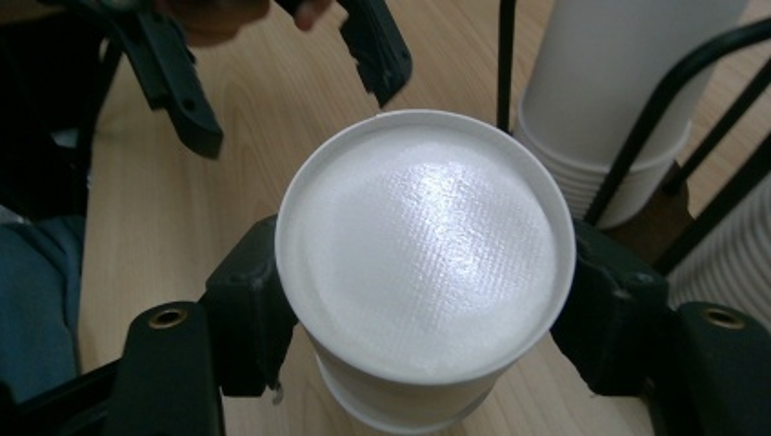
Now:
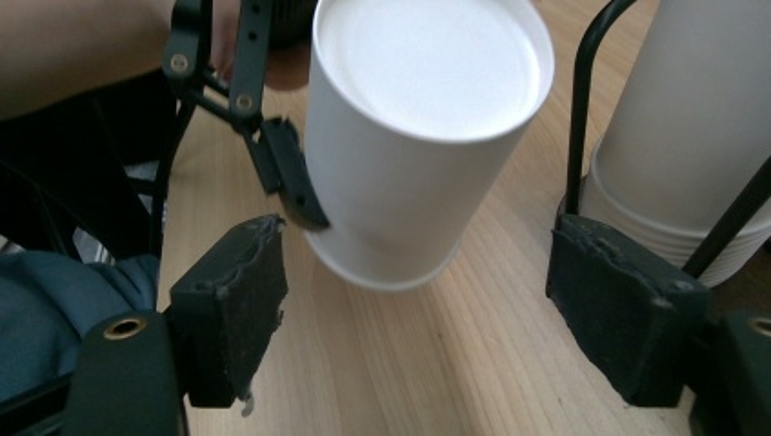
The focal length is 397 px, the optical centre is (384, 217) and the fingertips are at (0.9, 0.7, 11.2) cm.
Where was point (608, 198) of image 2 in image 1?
[531, 139]
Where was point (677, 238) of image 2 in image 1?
[584, 174]
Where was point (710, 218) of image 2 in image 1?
[609, 154]
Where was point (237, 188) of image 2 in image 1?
[170, 145]
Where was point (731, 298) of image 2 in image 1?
[636, 235]
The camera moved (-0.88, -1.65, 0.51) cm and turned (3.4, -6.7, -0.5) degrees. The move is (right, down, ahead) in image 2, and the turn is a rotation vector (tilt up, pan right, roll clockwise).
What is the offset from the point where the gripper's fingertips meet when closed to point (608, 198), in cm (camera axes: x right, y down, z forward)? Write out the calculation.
In image 1: (531, 139)
Lens distortion: small
Without the rotation = (531, 139) rotated by (-3.4, 6.7, 0.5) degrees = (585, 161)
Shift in y = 161 - 198 = -37 px
Pixels from centre = 161 - 217 = -56 px
Depth = (focal length * move down - pixels from centre * move ahead) / shift = (397 * (-1.65) - (-56) * 0.51) / (-37) = (-655.05 - (-28.56)) / (-37) = -626.49 / (-37) = 16.9 cm
Right of the camera = (x - centre x) * depth / focal length = (608 - 384) * 16.9 / 397 = 9.5 cm
Down from the camera = (y - centre y) * depth / focal length = (198 - 217) * 16.9 / 397 = -0.8 cm
Offset = (right, down, depth) - fingertips = (9.5, -0.8, 16.9) - (0.9, 0.7, 11.2) = (8.6, -1.5, 5.7) cm
Is that point where the fingertips would close? no
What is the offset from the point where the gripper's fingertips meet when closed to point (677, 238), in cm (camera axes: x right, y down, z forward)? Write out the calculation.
In image 1: (584, 174)
Lens distortion: small
Without the rotation = (584, 174) rotated by (-3.4, 6.7, 0.5) degrees = (645, 198)
Shift in y = 198 - 238 = -40 px
Pixels from centre = 198 - 217 = -19 px
Depth = (focal length * move down - pixels from centre * move ahead) / shift = (397 * (-1.65) - (-19) * 0.51) / (-40) = (-655.05 - (-9.69)) / (-40) = -645.36 / (-40) = 16.1 cm
Right of the camera = (x - centre x) * depth / focal length = (677 - 384) * 16.1 / 397 = 11.9 cm
Down from the camera = (y - centre y) * depth / focal length = (238 - 217) * 16.1 / 397 = 0.9 cm
Offset = (right, down, depth) - fingertips = (11.9, 0.9, 16.1) - (0.9, 0.7, 11.2) = (11.0, 0.2, 4.9) cm
Is that point where the fingertips would close? no
